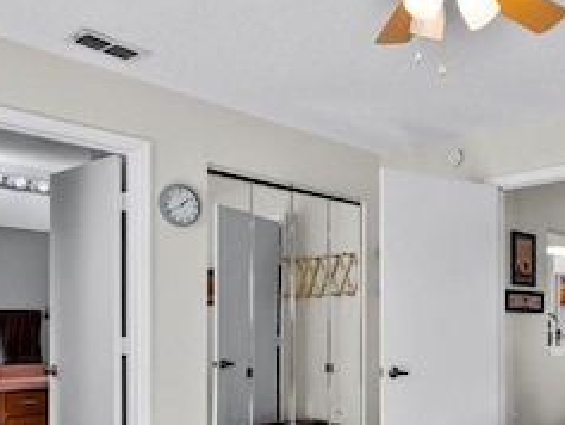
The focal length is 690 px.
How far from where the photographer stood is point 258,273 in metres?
4.47

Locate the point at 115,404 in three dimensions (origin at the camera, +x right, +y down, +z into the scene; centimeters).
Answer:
(-82, 100, 374)

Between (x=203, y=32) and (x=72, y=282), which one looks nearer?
(x=203, y=32)

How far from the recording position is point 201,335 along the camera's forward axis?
3.90m

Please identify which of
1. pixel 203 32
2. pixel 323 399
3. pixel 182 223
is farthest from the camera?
pixel 323 399

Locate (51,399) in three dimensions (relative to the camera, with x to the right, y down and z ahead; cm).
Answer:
(-128, 111, 430)

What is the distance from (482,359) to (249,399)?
1.48 m

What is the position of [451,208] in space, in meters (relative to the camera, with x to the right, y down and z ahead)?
(0.99, -0.03, 3.98)

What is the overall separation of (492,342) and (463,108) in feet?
4.62

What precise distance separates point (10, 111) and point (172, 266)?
97cm

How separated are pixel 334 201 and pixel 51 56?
181 cm

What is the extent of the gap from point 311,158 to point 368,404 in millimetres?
1651

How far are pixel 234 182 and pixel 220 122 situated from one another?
0.36 meters

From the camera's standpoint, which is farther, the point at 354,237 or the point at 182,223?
the point at 354,237

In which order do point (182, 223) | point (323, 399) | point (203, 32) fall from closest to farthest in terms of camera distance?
point (203, 32) → point (182, 223) → point (323, 399)

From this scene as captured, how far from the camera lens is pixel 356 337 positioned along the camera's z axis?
463 centimetres

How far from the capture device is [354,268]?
4.69 m

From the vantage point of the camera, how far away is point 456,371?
3.86 meters

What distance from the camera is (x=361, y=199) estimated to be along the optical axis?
187 inches

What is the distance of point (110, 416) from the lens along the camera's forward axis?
3.76m

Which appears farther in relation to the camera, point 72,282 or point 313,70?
point 72,282

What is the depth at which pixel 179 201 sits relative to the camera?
3927 millimetres

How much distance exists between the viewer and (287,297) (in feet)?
15.1
